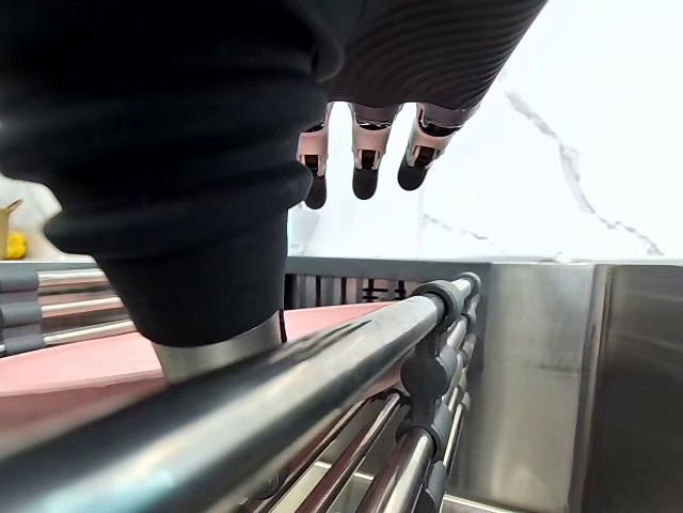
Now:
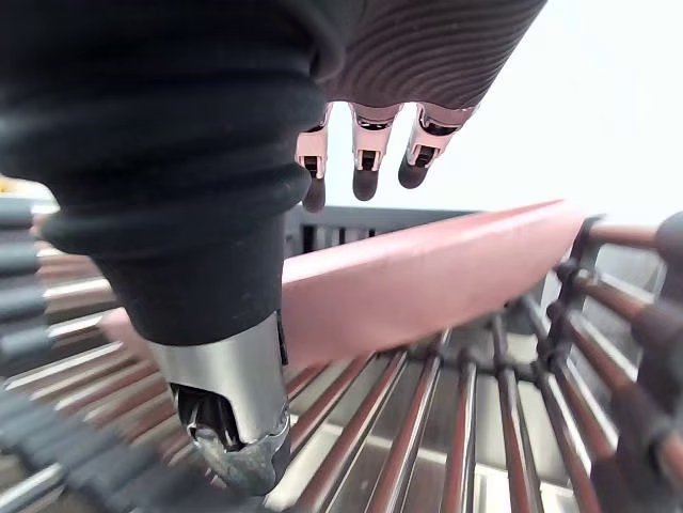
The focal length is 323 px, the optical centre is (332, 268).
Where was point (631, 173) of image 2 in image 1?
[583, 216]
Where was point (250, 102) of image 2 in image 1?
on the gripper
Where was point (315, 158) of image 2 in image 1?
on the gripper
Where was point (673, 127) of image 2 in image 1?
[618, 174]
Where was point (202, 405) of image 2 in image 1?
moved
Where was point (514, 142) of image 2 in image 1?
[477, 192]
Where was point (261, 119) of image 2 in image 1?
on the gripper
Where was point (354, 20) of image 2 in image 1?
on the gripper
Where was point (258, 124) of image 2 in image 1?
on the gripper
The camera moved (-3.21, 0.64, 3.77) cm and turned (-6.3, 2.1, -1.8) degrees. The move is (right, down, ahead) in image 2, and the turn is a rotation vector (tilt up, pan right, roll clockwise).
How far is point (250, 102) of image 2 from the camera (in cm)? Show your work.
Same point in image 1: it moves with the camera, so can't triangulate
Depth ≈ 4.3 cm
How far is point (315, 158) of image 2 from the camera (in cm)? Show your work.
Same point in image 1: it moves with the camera, so can't triangulate
Depth ≈ 12.6 cm
